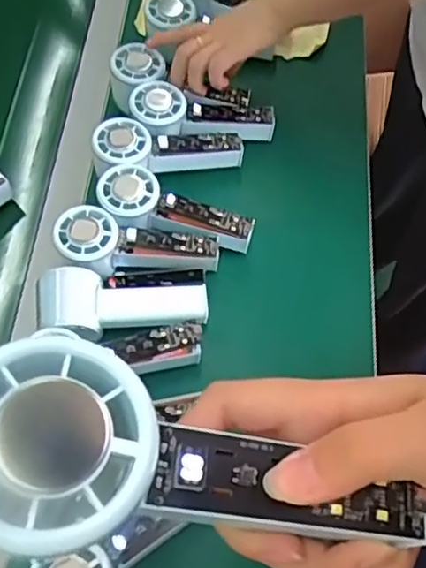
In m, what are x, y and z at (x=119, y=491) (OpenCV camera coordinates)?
(-0.025, 0.055, 0.171)

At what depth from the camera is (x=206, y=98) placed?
0.663m

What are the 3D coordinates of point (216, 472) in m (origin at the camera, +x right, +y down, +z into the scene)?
(0.001, 0.057, 0.193)

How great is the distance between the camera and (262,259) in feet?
2.032

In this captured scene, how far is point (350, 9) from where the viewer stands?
0.580 m

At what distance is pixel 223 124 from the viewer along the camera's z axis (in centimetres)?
64.7

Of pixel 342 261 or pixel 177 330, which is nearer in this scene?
pixel 177 330

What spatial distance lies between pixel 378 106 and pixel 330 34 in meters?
0.464

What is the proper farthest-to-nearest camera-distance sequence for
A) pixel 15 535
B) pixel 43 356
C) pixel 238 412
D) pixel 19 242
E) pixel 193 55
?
pixel 19 242
pixel 193 55
pixel 238 412
pixel 43 356
pixel 15 535

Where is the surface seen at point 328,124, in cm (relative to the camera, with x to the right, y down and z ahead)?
(12.8, -17.6, 70.3)

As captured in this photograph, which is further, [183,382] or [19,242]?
[19,242]

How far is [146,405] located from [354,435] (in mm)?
61

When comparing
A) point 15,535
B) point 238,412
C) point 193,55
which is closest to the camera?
point 15,535

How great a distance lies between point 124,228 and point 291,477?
1.380 ft

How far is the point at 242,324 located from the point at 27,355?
0.447 m

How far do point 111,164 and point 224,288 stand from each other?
0.516ft

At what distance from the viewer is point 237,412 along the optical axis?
0.220m

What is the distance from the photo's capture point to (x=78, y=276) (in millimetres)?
563

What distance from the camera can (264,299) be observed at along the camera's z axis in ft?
2.039

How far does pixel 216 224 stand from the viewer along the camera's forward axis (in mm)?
595

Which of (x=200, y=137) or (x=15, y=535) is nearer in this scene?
(x=15, y=535)

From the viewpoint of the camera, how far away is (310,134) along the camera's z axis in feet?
2.277

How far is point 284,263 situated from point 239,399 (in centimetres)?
41.2
